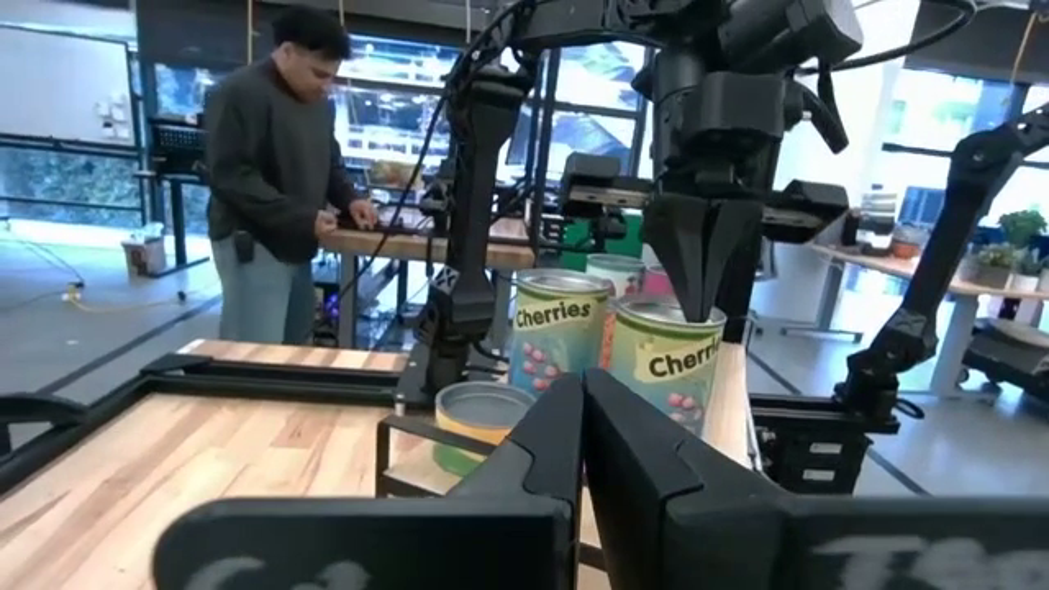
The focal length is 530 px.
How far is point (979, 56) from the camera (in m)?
3.83
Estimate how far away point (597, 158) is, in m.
0.35
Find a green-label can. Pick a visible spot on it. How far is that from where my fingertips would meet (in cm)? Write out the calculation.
Where the fingertips would meet: at (579, 393), depth ≈ 11.0 cm
Green-label can: at (664, 346), depth ≈ 32.4 cm
Forward = object depth - fingertip depth = 32.4 - 11.0 = 21.4 cm
Right of the fingertips ≈ 7.2 cm
Down from the fingertips ≈ 0.9 cm
Distance = √(forward² + right² + down²) = √(21.4² + 7.2² + 0.9²) = 22.6 cm
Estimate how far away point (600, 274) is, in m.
0.53
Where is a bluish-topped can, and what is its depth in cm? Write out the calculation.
Location: (563, 295)
Opposite edges: (514, 328), (600, 338)
Span in the image = √((600 - 514)² + (338 - 328)²) = 87 px
Real span ≈ 6.0 cm
Distance = focal length · real span / span in the image = 530 · 6.0 / 87 = 36.6 cm
